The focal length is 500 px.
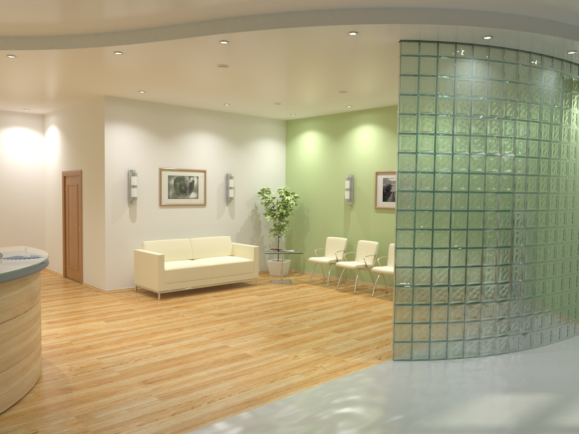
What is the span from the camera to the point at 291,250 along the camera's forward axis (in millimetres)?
9775

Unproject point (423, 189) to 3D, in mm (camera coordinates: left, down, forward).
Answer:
(-1405, -293, 5245)

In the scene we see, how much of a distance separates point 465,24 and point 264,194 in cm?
625

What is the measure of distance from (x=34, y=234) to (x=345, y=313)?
23.6ft

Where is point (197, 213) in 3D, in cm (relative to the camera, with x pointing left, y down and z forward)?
(179, -6, 971)

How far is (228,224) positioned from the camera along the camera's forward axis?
10220 millimetres

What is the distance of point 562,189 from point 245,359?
420 cm

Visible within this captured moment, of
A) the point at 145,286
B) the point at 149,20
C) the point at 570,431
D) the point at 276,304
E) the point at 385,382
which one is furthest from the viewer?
the point at 145,286

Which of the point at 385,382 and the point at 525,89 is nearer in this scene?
the point at 385,382

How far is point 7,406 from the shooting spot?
13.1ft

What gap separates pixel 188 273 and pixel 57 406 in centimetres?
435

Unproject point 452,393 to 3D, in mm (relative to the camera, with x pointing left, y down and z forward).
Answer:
(-1461, 1578, 4492)

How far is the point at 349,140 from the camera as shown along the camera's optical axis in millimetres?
9819

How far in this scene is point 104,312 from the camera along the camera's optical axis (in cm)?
723

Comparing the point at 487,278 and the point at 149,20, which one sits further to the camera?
the point at 487,278

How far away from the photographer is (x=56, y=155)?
10.2 m

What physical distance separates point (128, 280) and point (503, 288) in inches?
243

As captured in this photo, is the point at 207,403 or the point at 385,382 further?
the point at 385,382

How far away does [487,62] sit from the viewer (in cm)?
531

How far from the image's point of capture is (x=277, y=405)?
4.19 meters

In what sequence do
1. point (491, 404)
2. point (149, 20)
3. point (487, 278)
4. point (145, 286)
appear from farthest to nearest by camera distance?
1. point (145, 286)
2. point (487, 278)
3. point (149, 20)
4. point (491, 404)

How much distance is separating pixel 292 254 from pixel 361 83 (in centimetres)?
487

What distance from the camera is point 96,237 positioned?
8.77m
